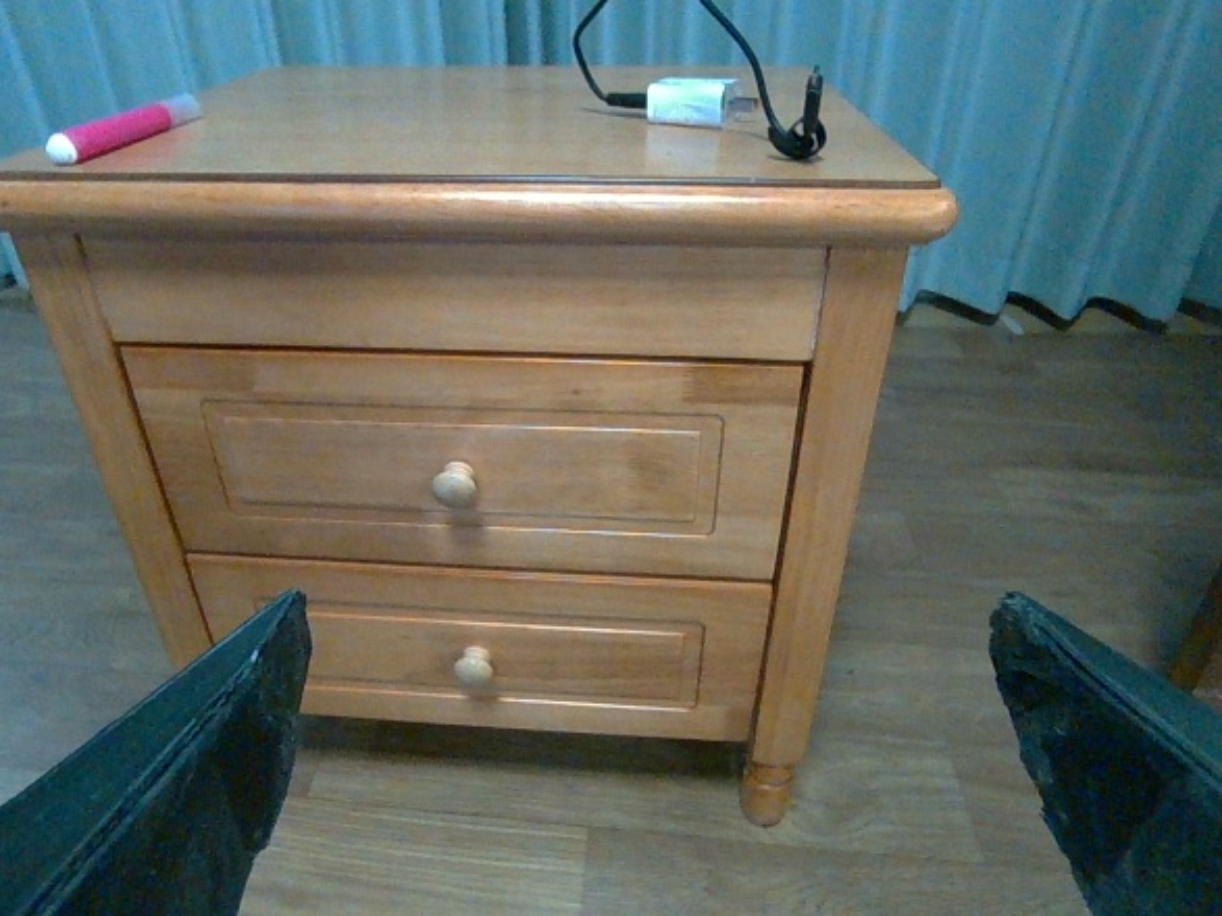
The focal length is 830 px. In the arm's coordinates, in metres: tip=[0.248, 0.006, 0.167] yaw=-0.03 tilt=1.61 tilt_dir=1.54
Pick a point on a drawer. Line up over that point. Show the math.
Drawer: at (317, 463)
Where the gripper would land: below the picture
Gap right in the picture: about -0.159 m
Gap up in the picture: about 0.335 m
Picture right, in the arm's axes = (cos(yaw), sin(yaw)) = (cos(-0.03), sin(-0.03)) = (1.000, -0.030)
Picture up, in the arm's axes = (-sin(yaw), cos(yaw)) = (0.030, 1.000)
Move = gap right * picture right + gap up * picture up = -0.159 * (1.000, -0.030) + 0.335 * (0.030, 1.000) = (-0.149, 0.340) m
Target = tip + move = (0.248, 0.006) + (-0.149, 0.340) = (0.099, 0.346) m
Length of the move = sqrt((-0.149)^2 + 0.340^2) = 0.371 m
Lined up already (within 0.02 m)? 0.371 >= 0.02, so no
